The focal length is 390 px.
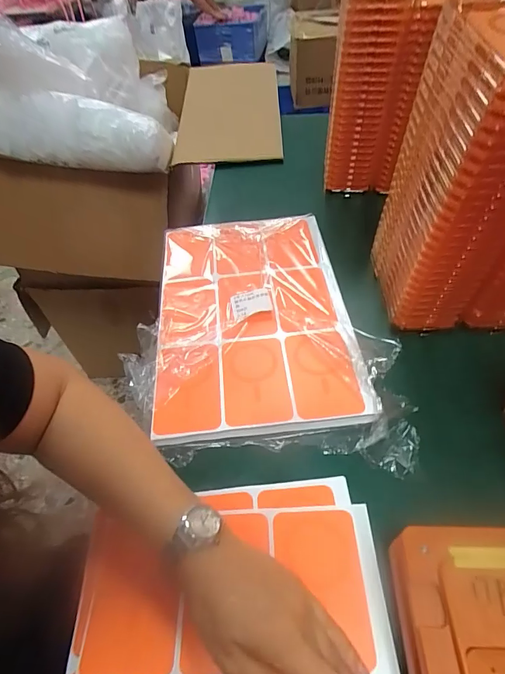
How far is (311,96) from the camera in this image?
1854 mm

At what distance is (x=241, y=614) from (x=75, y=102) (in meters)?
0.776

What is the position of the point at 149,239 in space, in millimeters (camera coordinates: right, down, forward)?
(-207, -197, 792)

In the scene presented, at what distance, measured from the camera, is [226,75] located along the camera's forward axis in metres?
0.953

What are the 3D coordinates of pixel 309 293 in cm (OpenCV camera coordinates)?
(7.3, -5.5, 49.9)

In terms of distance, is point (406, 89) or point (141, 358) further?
point (406, 89)

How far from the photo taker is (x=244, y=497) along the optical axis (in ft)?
1.183

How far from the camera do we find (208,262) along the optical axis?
0.555m

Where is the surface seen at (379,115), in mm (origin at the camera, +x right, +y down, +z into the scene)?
(188, -329, 583)

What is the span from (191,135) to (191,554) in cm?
112.9

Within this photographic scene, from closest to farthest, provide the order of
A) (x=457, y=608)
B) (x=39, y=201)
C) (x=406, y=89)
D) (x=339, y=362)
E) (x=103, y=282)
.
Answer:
(x=457, y=608) < (x=339, y=362) < (x=406, y=89) < (x=39, y=201) < (x=103, y=282)

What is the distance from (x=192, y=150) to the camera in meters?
1.169

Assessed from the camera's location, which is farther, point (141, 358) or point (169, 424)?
point (141, 358)

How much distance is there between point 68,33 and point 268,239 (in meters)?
0.661

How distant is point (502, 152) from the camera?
0.293 metres

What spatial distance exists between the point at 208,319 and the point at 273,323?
0.267ft

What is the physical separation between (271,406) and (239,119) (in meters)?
0.888

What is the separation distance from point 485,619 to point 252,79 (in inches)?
40.79

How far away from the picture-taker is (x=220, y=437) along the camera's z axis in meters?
0.397

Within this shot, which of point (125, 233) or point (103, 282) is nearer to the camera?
point (125, 233)

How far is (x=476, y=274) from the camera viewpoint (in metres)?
0.406

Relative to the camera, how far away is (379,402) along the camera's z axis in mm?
400

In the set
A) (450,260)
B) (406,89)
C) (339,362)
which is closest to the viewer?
(450,260)
